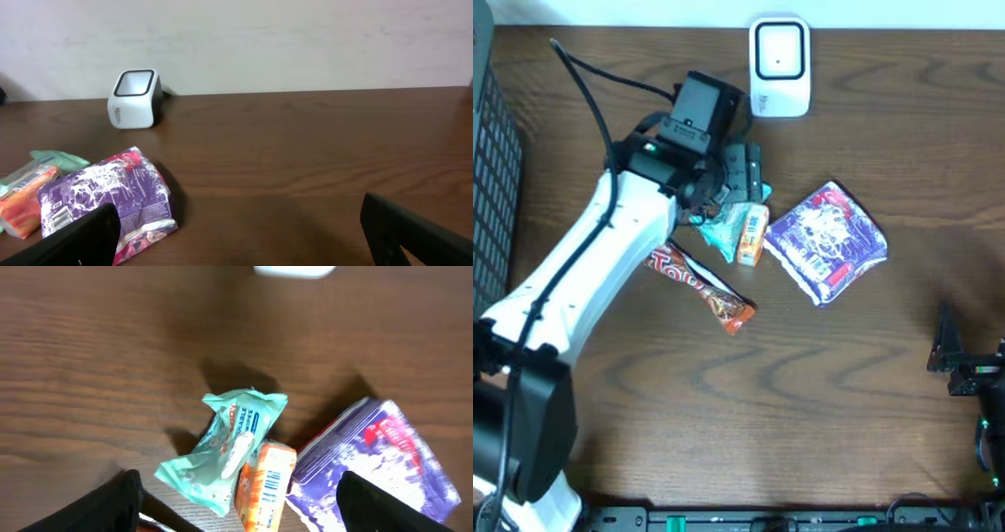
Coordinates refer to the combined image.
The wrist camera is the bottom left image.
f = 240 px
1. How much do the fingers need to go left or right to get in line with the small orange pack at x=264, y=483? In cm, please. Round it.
Right: 2 cm
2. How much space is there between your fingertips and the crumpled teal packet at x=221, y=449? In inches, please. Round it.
4 in
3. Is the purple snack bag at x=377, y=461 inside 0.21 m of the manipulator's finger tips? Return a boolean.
True
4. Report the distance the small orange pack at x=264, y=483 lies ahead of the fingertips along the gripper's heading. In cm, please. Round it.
7 cm
